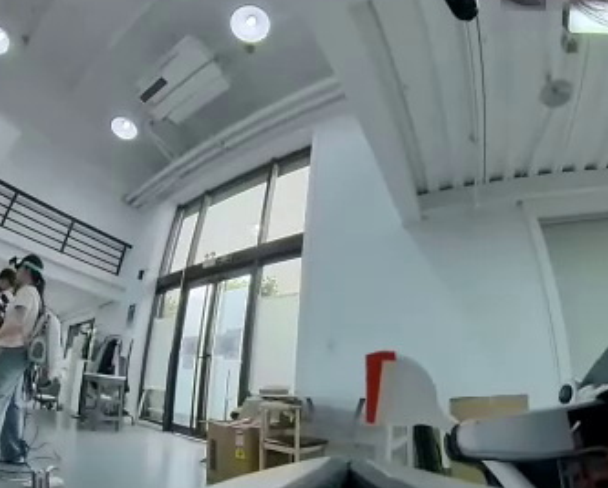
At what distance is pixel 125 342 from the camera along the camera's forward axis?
4.250 m

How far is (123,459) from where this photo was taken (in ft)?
6.036

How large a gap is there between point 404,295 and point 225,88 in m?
4.161

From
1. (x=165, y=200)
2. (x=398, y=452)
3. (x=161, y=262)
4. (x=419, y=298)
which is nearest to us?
(x=398, y=452)

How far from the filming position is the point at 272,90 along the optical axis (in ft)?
14.381

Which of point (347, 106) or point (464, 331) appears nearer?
point (464, 331)

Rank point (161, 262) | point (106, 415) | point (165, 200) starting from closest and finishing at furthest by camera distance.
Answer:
point (106, 415) < point (161, 262) < point (165, 200)

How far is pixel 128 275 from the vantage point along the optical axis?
207.42 inches

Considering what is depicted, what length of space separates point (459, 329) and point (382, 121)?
1.642m

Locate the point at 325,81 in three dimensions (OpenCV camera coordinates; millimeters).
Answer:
(255, -2287, 3752)

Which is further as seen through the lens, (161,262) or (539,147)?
(161,262)

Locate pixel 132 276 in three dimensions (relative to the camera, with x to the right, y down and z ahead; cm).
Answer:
(-344.0, 51.7, 515.0)

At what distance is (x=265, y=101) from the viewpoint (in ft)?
14.926

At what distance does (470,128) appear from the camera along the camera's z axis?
185.3 cm

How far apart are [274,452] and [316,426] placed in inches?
15.77

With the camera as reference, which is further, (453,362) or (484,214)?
(484,214)

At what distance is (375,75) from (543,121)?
1.350 m

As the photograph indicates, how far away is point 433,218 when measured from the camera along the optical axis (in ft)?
8.196

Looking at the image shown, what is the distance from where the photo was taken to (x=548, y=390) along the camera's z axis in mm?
1331

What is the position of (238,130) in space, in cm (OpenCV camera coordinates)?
(-108.2, -187.5, 456.5)

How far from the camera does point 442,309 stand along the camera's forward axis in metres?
2.049

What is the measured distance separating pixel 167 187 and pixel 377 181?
14.401 feet

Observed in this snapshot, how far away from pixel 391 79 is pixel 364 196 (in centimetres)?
150.0
